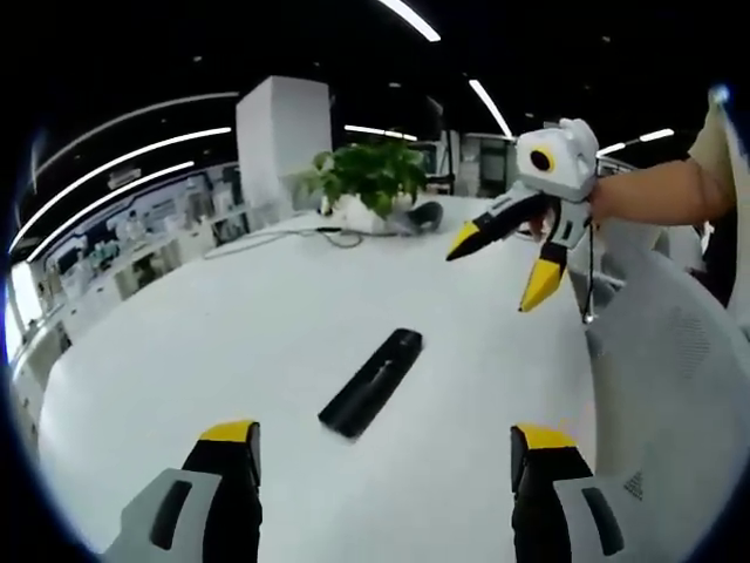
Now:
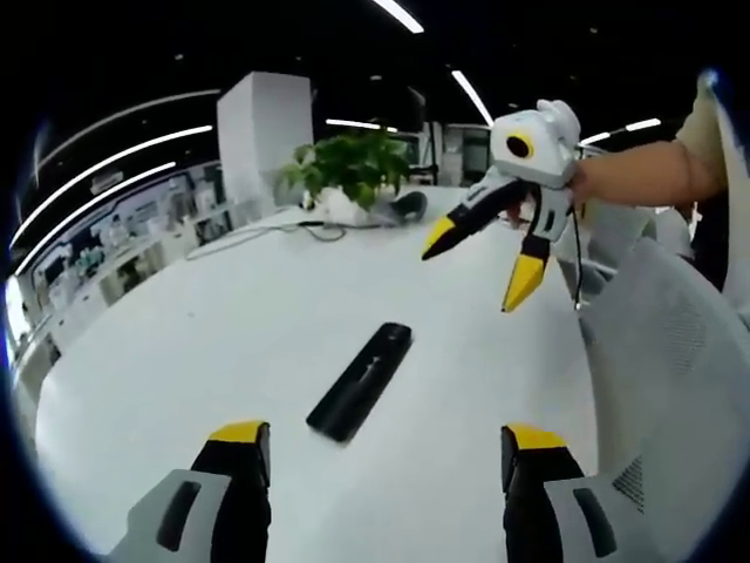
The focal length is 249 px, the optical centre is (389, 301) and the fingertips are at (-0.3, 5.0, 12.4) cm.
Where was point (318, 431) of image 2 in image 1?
[329, 426]
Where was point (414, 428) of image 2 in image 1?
[422, 428]
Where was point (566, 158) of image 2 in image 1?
[585, 173]
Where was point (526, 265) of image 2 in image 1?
[544, 269]
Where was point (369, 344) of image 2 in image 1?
[382, 348]
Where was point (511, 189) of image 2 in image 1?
[534, 201]
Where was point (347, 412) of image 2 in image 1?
[358, 410]
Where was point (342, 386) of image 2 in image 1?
[354, 386]
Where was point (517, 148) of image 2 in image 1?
[539, 162]
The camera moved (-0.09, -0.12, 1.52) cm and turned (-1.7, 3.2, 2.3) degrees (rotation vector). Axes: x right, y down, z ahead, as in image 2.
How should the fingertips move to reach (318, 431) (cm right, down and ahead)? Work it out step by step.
In image 1: (329, 426)
Lens distortion: too large to triangulate
Depth ≈ 17.7 cm
Right of the camera ≈ -5.7 cm
Down from the camera ≈ 10.5 cm
From the fingertips = (right, down, depth) − fingertips = (-5.7, 10.5, 17.7) − (-0.3, 5.0, 12.4) = (-5.4, 5.5, 5.3) cm
Would closing now pinch that exact spot? no
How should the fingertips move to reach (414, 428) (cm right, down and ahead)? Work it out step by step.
In image 1: (422, 428)
Lens distortion: small
Corrected for the turn = (422, 428) rotated by (1.7, -3.2, -2.3) degrees = (412, 417)
Disparity in y = 417 − 428 = -11 px
Pixels from centre = 417 − 301 = 116 px
Depth = (focal length × move down − pixels from centre × move ahead) / disparity = (249 × (-0.12) − 116 × 1.52) / (-11) = (-29.88 − 176.32) / (-11) = -206.2 / (-11) = 18.7 cm
Right of the camera ≈ 2.1 cm
Down from the camera ≈ 10.5 cm
From the fingertips = (right, down, depth) − fingertips = (2.1, 10.5, 18.7) − (-0.3, 5.0, 12.4) = (2.4, 5.5, 6.3) cm
Would closing now pinch that exact spot? no
